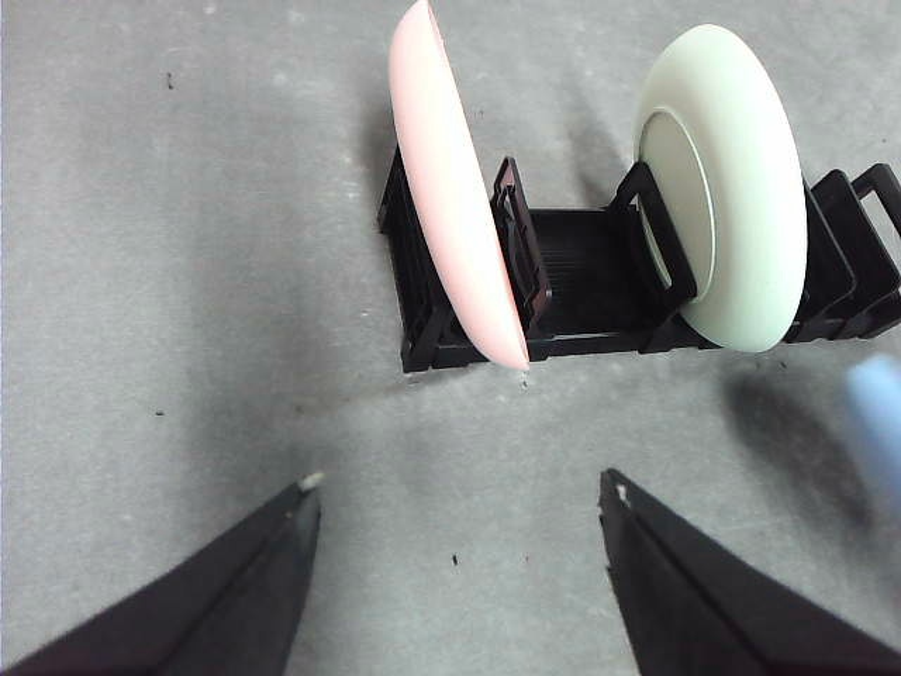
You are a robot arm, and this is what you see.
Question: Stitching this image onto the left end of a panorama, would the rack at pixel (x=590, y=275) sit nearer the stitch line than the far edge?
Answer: yes

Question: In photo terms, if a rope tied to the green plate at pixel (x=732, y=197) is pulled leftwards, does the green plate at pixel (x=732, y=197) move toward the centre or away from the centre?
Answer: toward the centre

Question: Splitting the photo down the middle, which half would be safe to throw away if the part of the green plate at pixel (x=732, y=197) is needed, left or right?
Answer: left

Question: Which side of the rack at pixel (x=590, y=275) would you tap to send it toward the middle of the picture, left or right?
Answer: right

